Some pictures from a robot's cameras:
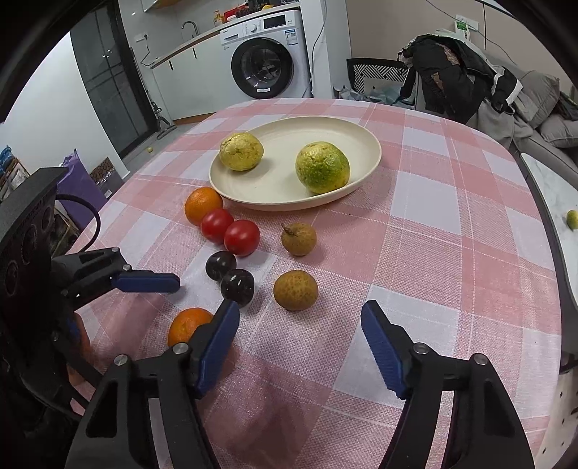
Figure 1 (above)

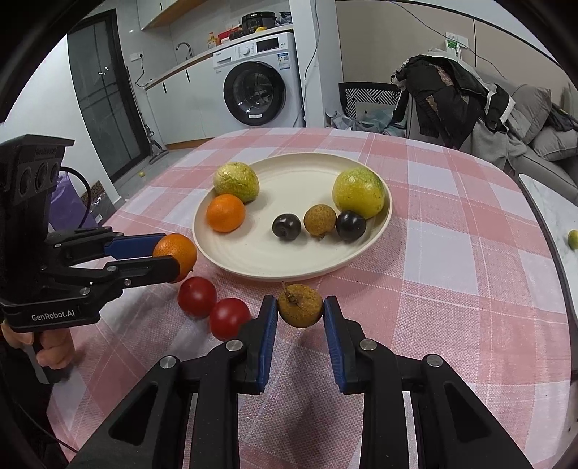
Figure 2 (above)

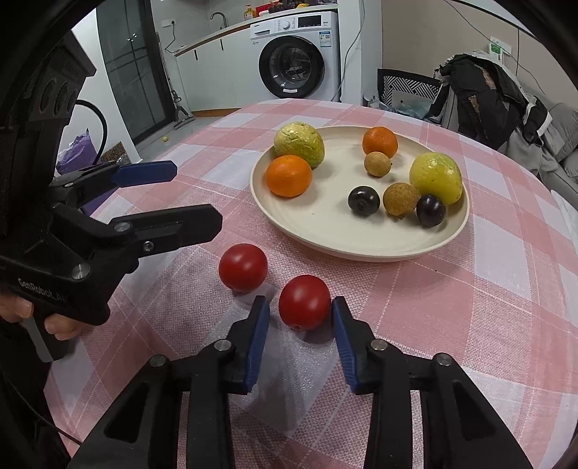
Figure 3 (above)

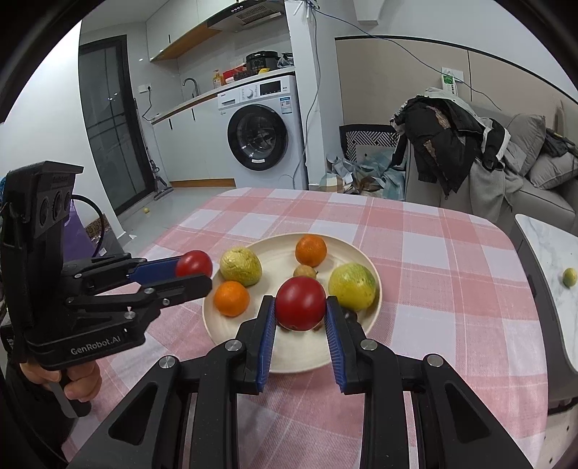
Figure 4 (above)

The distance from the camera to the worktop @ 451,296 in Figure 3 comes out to 12.5cm.
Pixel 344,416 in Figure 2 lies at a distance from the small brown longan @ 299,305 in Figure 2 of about 7.6cm.
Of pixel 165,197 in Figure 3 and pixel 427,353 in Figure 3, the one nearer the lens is pixel 427,353 in Figure 3.
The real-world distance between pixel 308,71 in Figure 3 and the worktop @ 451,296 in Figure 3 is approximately 156.4cm.
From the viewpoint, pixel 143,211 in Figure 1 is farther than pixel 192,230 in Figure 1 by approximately 4.4cm.
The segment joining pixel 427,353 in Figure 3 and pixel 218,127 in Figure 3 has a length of 45.1cm.
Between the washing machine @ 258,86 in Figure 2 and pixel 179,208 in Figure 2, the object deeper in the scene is the washing machine @ 258,86 in Figure 2.
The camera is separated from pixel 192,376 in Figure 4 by 6.4cm.
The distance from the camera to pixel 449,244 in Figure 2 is 17.6cm.
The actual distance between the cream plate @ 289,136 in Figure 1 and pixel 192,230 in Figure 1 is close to 18.7cm.
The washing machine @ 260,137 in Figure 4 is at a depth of 147.1cm.
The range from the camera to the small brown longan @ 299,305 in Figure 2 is 10.9cm.
